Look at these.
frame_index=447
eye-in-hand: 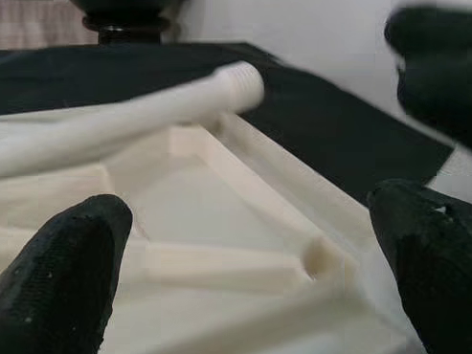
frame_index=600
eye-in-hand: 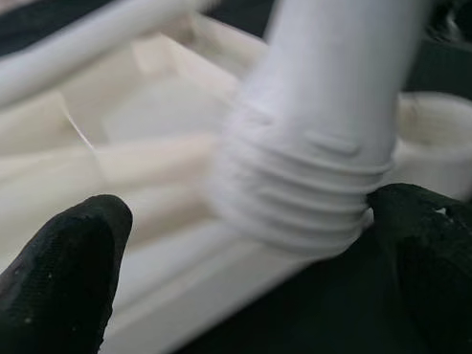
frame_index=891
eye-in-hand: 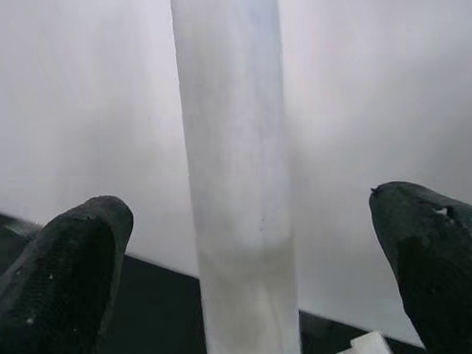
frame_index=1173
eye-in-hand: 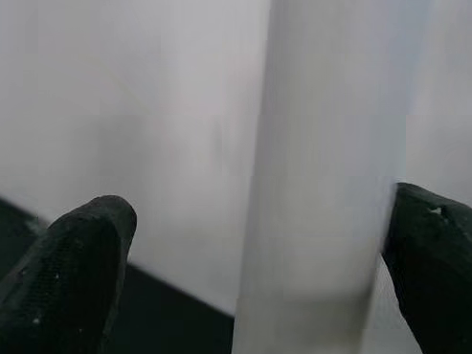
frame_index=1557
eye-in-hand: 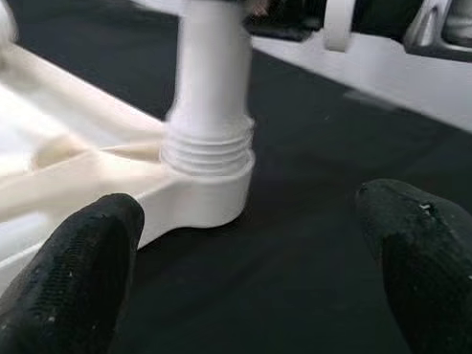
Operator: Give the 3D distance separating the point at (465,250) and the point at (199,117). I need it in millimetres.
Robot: roughly 150 mm
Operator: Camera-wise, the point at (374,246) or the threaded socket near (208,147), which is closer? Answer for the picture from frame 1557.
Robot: The closer one is the point at (374,246).
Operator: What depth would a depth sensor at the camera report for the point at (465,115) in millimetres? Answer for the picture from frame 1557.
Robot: 393 mm from the camera.
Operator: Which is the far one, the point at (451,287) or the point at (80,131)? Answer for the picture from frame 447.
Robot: I'd go with the point at (80,131).
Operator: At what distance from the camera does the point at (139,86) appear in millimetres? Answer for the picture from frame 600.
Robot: 344 mm from the camera.
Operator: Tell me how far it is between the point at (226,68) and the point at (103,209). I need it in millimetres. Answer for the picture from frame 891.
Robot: The distance is about 46 mm.
